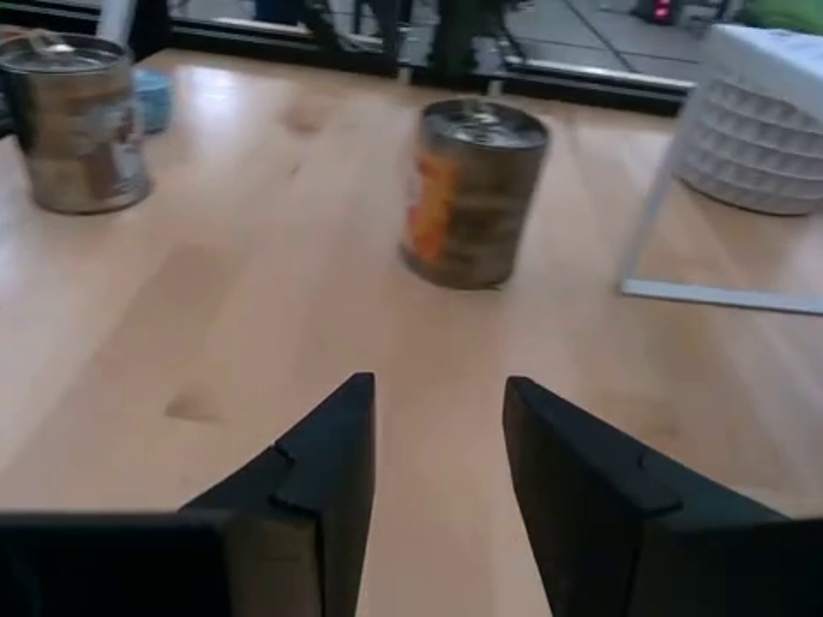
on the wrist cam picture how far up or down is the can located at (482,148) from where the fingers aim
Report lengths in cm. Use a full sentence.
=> In the wrist camera image, the vertical offset of the can located at (482,148) from the gripper's pointing line is 3.1 centimeters up.
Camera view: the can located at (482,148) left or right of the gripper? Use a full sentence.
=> The side of the gripper that the can located at (482,148) is on is the right.
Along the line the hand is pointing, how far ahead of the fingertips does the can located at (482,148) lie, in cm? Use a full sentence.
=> Along the gripper's pointing direction, the can located at (482,148) lies ahead of the fingertips by 20.1 centimeters.
